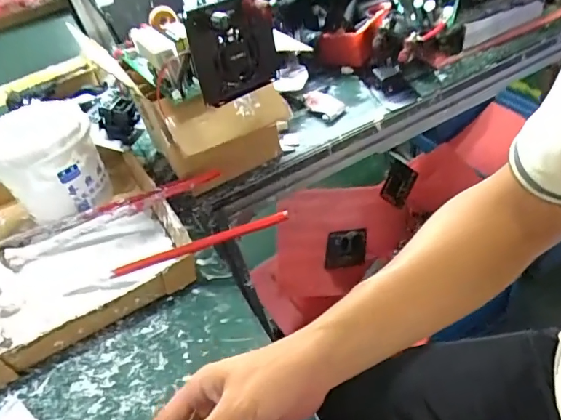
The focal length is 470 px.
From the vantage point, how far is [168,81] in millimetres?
555

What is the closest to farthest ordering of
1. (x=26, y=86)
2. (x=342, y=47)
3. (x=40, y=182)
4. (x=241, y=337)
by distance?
(x=241, y=337) < (x=40, y=182) < (x=342, y=47) < (x=26, y=86)

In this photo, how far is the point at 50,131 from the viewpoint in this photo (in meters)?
0.576

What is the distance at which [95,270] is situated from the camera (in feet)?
1.795

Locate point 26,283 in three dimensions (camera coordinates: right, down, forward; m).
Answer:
(-0.292, 0.085, 0.562)

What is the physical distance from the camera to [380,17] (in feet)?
2.334

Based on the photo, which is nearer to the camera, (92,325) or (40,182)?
(92,325)

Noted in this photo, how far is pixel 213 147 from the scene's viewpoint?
1.730ft

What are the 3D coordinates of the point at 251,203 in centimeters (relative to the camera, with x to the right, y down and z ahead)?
(-4.0, -1.0, 65.5)

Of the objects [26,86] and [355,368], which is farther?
[26,86]

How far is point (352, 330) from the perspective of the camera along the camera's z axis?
0.360 m

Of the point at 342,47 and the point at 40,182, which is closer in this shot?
the point at 40,182

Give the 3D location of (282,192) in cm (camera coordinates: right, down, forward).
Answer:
(0.4, -2.4, 67.5)

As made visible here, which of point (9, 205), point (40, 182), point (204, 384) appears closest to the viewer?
point (204, 384)

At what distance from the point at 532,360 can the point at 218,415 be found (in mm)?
395

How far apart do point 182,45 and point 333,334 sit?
1.226ft

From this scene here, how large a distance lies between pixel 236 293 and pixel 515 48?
583mm

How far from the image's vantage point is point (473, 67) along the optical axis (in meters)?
0.699

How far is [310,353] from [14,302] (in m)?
0.372

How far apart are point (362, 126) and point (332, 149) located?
5.6 centimetres

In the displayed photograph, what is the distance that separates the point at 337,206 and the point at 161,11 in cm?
61.8

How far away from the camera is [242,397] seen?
1.038 ft

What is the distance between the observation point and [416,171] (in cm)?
113.9
